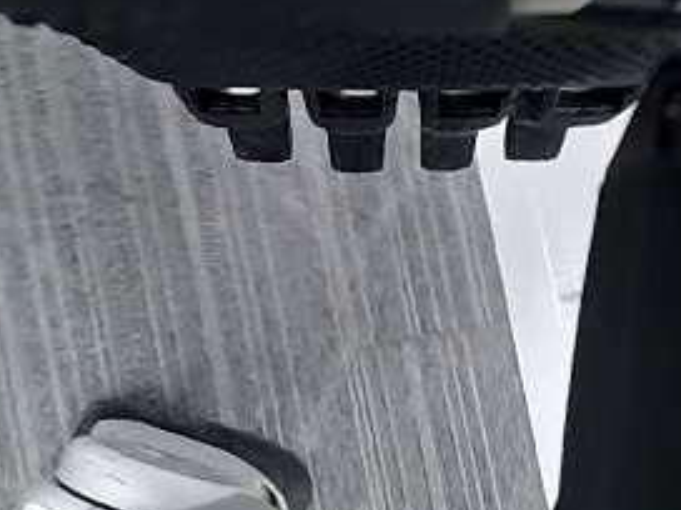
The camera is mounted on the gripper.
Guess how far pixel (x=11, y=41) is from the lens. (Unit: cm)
61.4 centimetres

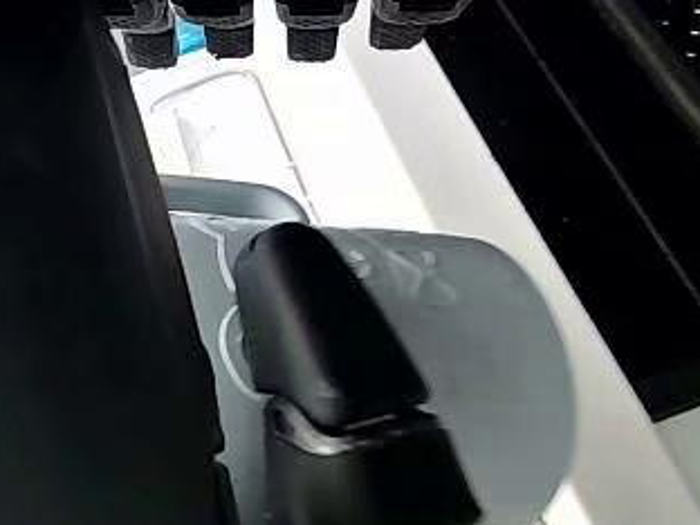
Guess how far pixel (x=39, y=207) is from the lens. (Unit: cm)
5.8 centimetres

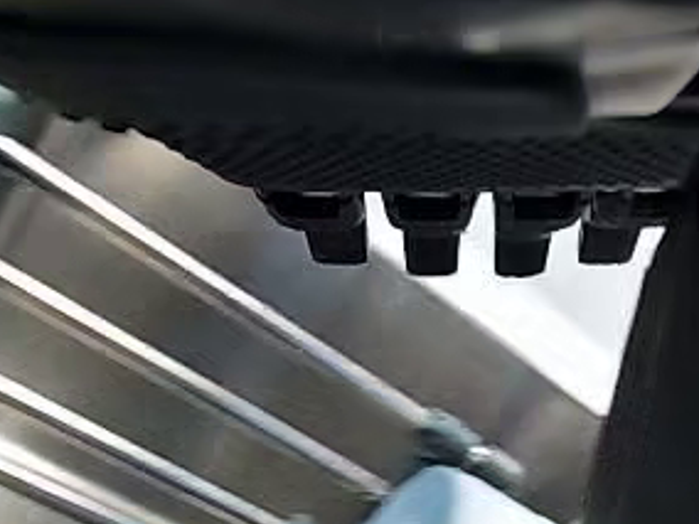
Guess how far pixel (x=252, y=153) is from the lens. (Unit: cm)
7.7 centimetres

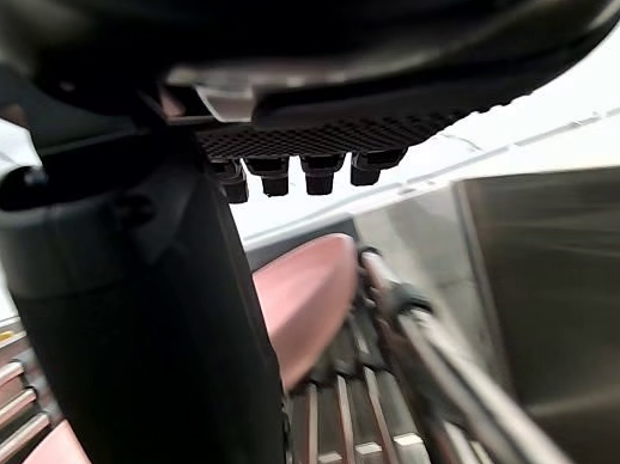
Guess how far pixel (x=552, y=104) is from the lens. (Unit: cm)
39.9 centimetres

